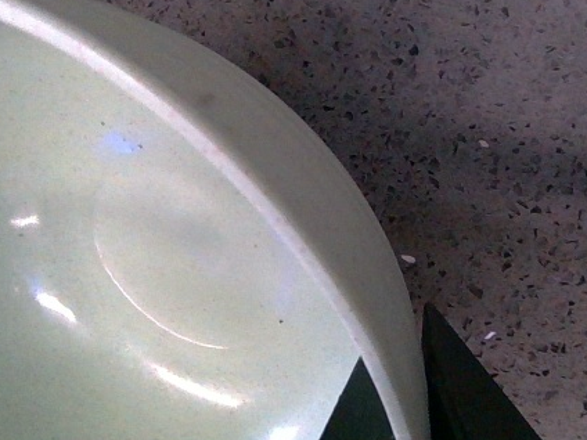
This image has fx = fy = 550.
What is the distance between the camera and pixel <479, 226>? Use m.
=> 0.141 m
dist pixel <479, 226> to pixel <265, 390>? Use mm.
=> 68 mm
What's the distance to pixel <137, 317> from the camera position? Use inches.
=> 5.9 in
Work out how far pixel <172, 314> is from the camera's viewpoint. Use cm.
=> 14.7 cm
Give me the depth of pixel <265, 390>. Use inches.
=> 5.4 in
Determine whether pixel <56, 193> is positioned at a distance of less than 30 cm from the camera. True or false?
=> True
